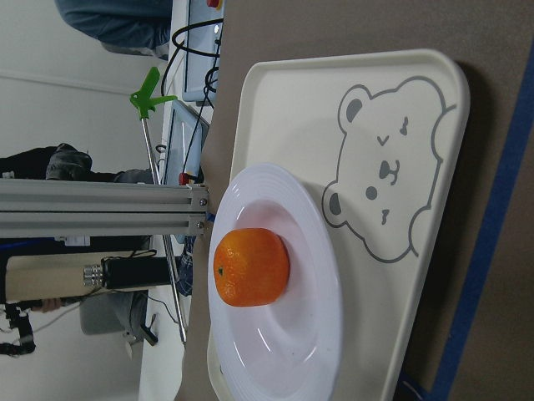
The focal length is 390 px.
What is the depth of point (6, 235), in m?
0.417
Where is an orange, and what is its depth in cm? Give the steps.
Location: (251, 261)
Edges: (251, 228), (251, 306)
Span in the image = 306 - 228 = 78 px
Actual span ≈ 6.7 cm
Distance from the camera = focal length * actual span / span in the image = 390 * 6.7 / 78 = 33.5 cm
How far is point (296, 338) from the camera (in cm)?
33.3
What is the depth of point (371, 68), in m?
0.259
